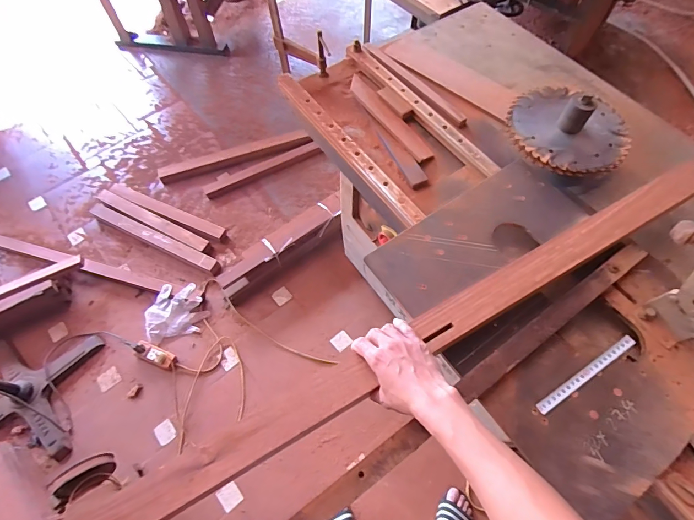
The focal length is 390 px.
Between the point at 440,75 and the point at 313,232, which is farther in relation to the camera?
the point at 313,232

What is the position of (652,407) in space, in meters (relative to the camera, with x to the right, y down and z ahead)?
(0.442, 0.213, 0.559)

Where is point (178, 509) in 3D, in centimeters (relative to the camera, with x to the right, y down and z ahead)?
(-20.5, 30.4, 47.1)

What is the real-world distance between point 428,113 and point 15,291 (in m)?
1.425

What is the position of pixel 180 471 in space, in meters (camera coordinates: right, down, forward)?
(-0.206, 0.263, 0.480)

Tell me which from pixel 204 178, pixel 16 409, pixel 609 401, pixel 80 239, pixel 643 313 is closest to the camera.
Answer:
pixel 609 401

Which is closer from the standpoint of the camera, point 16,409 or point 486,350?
point 486,350

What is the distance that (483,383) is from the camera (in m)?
0.554

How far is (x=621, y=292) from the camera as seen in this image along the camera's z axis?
0.650m

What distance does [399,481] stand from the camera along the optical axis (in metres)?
1.226

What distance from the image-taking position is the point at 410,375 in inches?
18.63

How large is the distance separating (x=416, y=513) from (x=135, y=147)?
6.782ft

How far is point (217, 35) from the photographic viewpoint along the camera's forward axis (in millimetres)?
2390

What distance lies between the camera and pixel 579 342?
2.000 ft

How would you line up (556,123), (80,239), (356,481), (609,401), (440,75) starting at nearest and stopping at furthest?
(356,481)
(609,401)
(556,123)
(440,75)
(80,239)

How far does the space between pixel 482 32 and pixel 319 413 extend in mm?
1086

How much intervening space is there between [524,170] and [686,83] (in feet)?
6.826

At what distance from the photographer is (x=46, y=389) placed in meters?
1.289

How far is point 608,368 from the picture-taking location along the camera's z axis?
0.590 meters

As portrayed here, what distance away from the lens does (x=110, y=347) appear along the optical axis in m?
1.409

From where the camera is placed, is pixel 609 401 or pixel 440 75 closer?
pixel 609 401

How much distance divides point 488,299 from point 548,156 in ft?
1.191

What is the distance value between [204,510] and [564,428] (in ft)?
3.581
